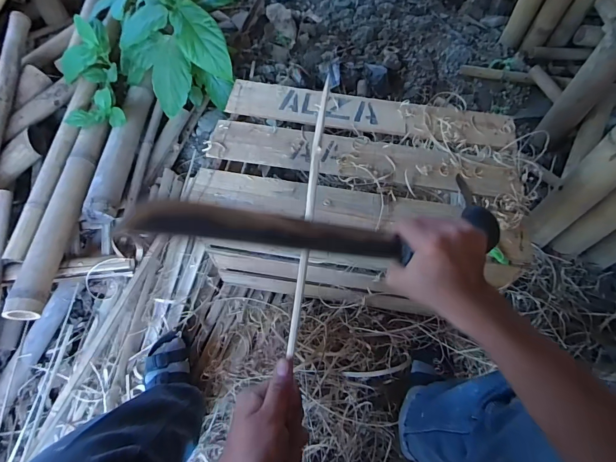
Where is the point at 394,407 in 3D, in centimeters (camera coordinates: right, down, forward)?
(18.9, 38.6, 76.3)

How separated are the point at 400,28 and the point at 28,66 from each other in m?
1.316

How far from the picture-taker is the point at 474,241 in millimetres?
338

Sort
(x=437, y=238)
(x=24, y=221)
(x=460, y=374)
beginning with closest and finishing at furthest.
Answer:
(x=437, y=238) → (x=460, y=374) → (x=24, y=221)

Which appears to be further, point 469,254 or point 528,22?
point 528,22

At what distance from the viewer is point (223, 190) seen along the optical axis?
0.622 m

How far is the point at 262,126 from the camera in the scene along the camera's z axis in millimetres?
689

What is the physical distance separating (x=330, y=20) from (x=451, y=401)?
57.40 inches

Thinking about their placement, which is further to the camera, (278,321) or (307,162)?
(278,321)

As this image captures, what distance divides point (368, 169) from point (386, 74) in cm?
81.6

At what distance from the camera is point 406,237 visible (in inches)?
13.81

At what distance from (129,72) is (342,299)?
3.189 ft

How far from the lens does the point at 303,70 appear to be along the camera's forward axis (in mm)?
1316

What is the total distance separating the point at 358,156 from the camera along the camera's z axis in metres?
0.657

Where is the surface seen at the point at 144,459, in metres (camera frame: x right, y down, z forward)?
(-0.195, 0.273, 0.416)

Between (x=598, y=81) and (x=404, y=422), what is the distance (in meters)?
1.040

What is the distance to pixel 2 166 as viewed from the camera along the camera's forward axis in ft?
3.056

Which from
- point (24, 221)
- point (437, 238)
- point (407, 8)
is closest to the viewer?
point (437, 238)

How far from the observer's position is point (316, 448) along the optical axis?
70.5cm

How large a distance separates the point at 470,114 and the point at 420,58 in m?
0.779

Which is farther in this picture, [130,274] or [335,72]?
[335,72]

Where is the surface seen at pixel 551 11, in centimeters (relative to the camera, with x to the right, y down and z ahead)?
(86.1, -77.9, 123.5)

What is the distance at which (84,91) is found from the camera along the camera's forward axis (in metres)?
1.046
